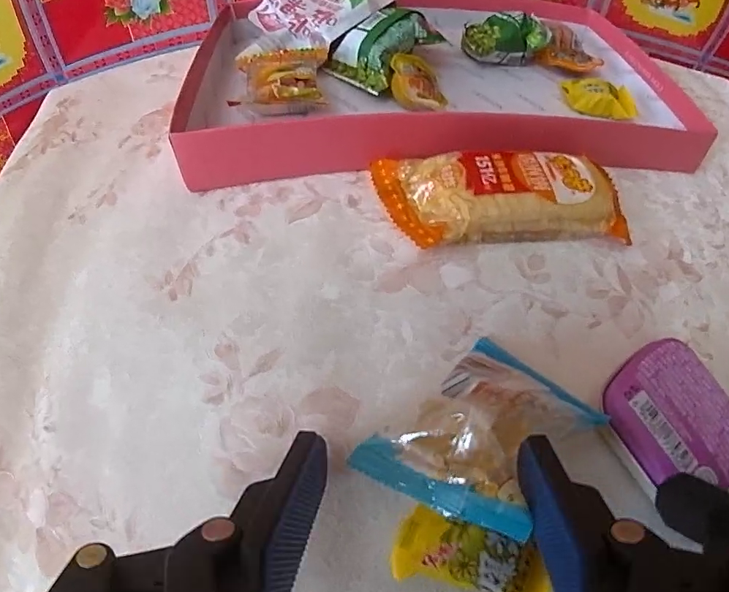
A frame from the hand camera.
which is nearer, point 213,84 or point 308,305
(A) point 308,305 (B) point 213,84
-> A
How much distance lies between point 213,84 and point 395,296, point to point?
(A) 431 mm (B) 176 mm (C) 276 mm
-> B
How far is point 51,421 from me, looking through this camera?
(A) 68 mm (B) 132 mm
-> B
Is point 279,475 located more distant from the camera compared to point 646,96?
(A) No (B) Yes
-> A
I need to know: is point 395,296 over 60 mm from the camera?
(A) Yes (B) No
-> A
